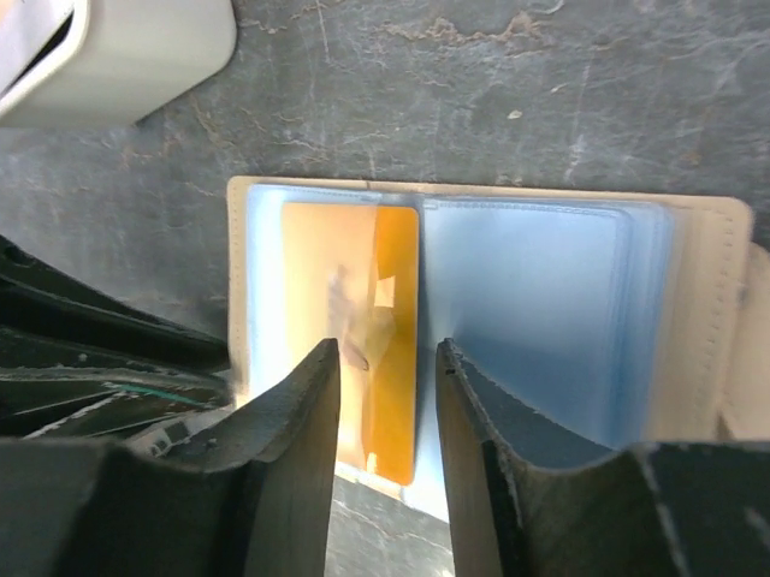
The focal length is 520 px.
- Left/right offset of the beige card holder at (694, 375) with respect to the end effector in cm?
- right by 7.2 cm
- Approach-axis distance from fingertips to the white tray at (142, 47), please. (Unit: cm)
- 7.7 cm
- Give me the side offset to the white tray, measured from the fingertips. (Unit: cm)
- left by 7.6 cm
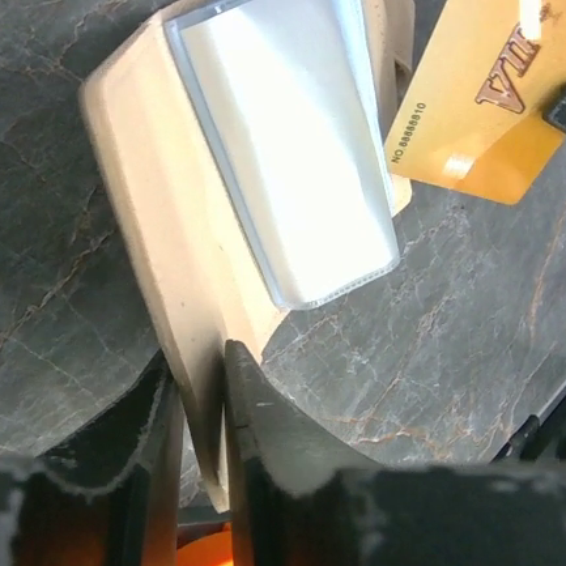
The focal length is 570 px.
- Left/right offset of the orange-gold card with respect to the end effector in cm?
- right by 9.8 cm
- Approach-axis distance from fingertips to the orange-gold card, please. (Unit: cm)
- 7.9 cm
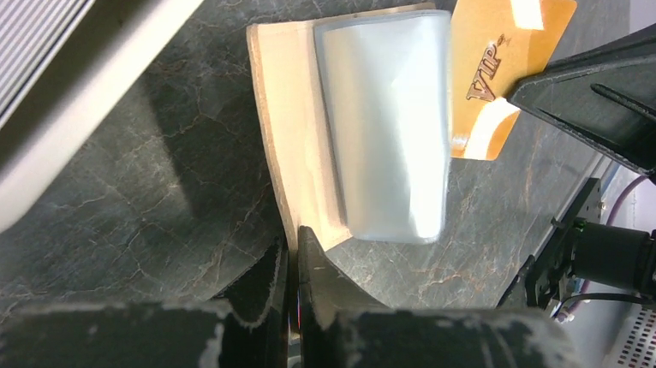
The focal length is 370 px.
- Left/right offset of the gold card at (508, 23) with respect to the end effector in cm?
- right by 10.0 cm
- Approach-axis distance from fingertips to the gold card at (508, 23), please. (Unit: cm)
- 8.7 cm
